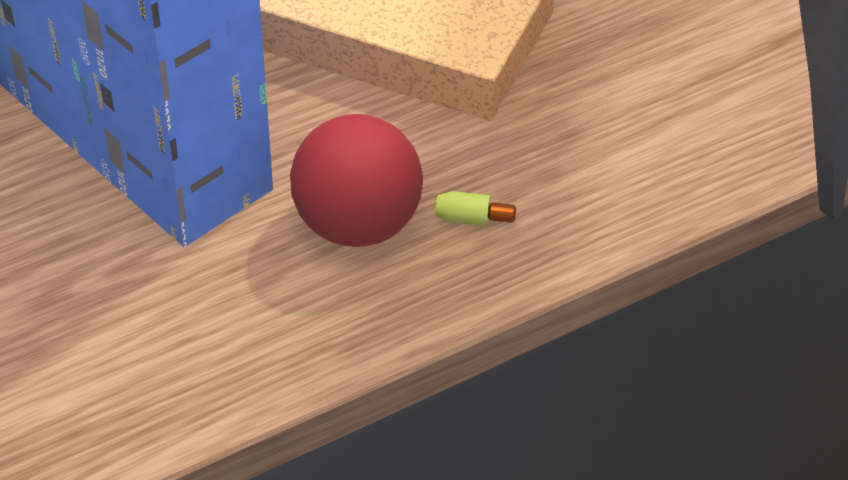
Input: How much distance separates the camera from the point at (x=251, y=116)? Roughly is fine. Write numbers in words.
Output: seven hundred ninety-seven millimetres
Input: Please report the distance between the lens and the plug located at (x=472, y=209). Roughly is fine. Write numbers in words.
Output: eight hundred twenty-two millimetres
Input: Measure the ball located at (x=356, y=180) to the point at (x=171, y=38), straight line. Roughly is fine. Write numbers in words.
Output: one hundred thirteen millimetres
Input: what is distance of the ball located at (x=356, y=180) to the camera
Roughly is fine. Write numbers in words.
Output: seven hundred seventy-five millimetres
Input: What is the distance between the camera and the point at (x=202, y=111)? Roughly is fine. Write numbers in words.
Output: seven hundred sixty-seven millimetres
